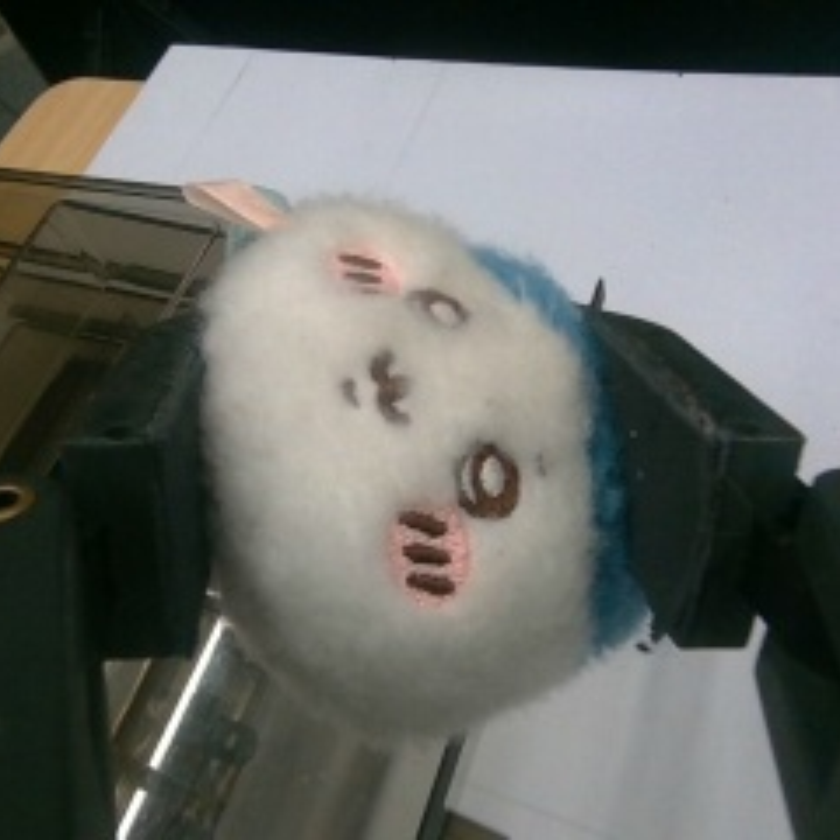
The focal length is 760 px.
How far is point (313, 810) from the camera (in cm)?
20.0
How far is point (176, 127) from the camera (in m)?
0.359
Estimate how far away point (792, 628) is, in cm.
7.4
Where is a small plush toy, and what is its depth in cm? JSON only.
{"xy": [425, 582], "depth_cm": 8.4}
